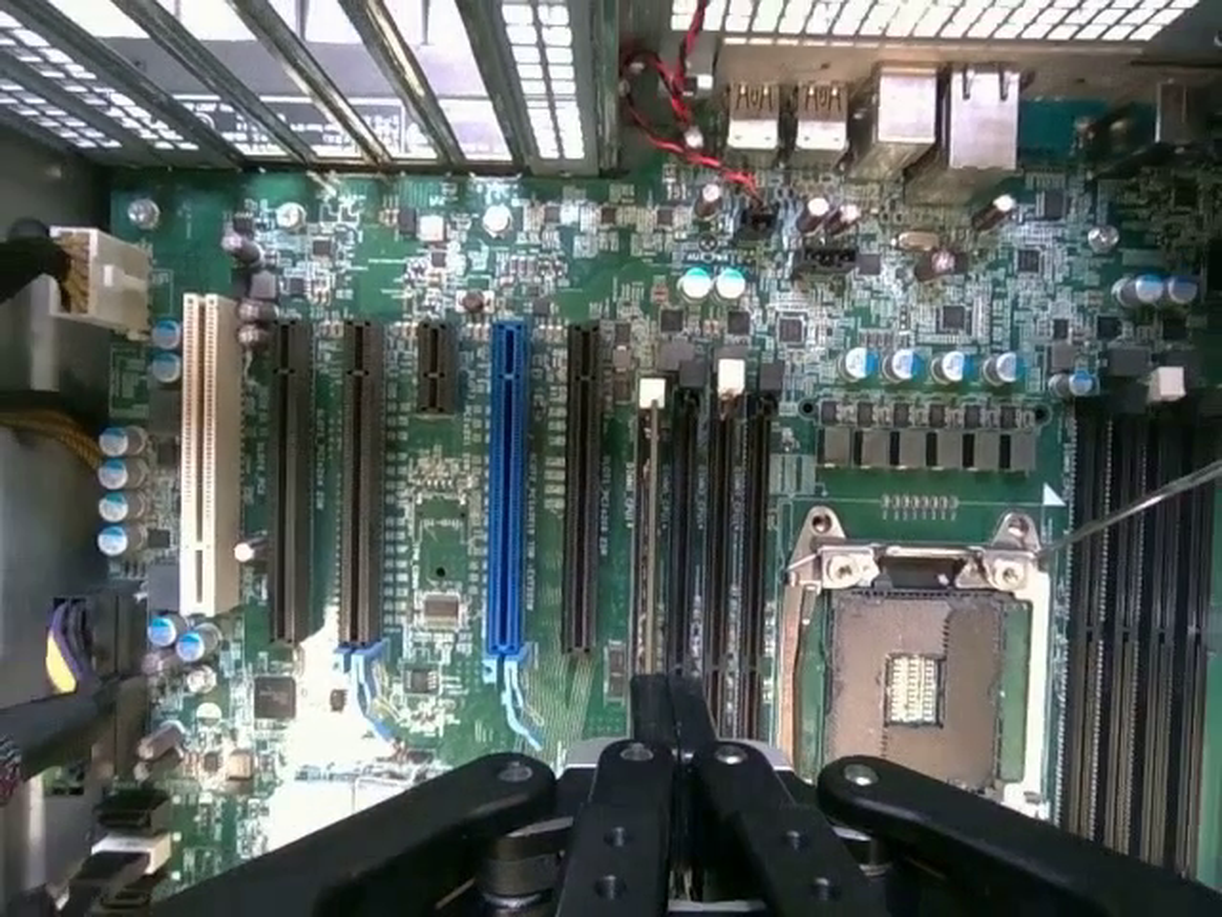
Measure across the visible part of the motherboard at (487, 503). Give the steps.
Real size ≈ 27.3 cm
Edges: (105, 533), (1076, 459)
Apparent size = sqrt((1076 - 105)^2 + (533 - 459)^2) = 974 px
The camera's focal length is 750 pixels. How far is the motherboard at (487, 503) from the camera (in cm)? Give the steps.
Depth = focal length * real size / apparent size = 750 * 27.3 / 974 = 21.0 cm
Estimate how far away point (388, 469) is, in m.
0.214
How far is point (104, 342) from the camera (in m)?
0.209
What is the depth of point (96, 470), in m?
0.208
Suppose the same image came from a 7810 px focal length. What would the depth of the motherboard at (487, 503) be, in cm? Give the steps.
Depth = focal length * real size / apparent size = 7810 * 27.3 / 974 = 218.9 cm
